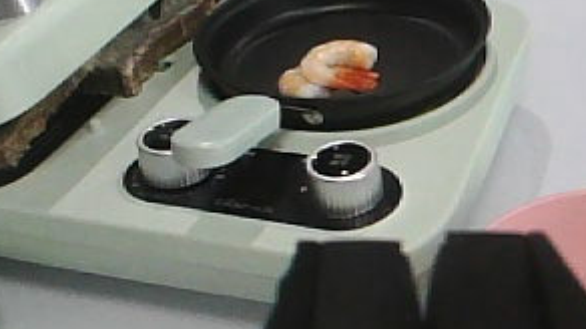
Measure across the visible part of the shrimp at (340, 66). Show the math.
Real size ≈ 3.8 cm
Endpoints: (300, 66), (372, 66)
Size in pixels = 372 - 300 = 72 px
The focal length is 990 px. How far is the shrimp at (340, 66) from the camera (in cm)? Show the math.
Distance = focal length * real size / size in pixels = 990 * 3.8 / 72 = 52.2 cm
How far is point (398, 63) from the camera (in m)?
0.550
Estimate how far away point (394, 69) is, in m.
0.543
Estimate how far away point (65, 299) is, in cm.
47.7
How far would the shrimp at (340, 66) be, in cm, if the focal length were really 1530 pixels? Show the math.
Distance = focal length * real size / size in pixels = 1530 * 3.8 / 72 = 80.8 cm
